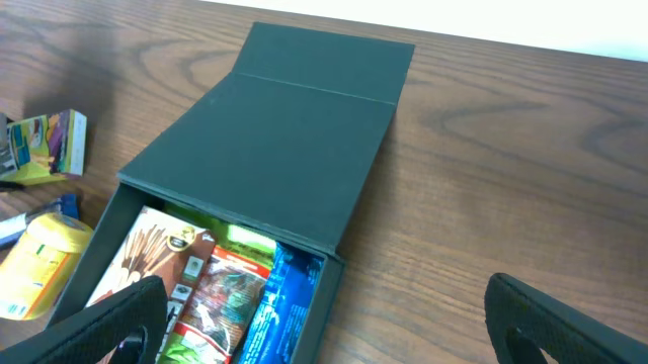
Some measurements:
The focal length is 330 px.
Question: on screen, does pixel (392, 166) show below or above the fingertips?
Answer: above

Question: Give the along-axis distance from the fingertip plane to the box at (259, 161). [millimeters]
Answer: roughly 197 mm

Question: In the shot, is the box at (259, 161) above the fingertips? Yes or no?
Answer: yes

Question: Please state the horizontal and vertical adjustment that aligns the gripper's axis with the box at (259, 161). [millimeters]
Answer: 55 mm left, 33 mm down

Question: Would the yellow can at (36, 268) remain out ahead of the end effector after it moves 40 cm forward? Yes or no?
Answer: no

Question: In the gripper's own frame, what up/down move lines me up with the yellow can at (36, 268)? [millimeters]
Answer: 130 mm down

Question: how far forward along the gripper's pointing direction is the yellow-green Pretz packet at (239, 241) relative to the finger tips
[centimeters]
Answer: roughly 18.3 cm

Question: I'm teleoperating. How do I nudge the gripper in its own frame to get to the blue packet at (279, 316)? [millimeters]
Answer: 33 mm left, 135 mm down, 118 mm forward

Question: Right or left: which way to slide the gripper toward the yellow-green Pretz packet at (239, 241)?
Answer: left

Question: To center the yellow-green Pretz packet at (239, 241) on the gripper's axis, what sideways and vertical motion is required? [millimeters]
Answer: 77 mm left, 108 mm down

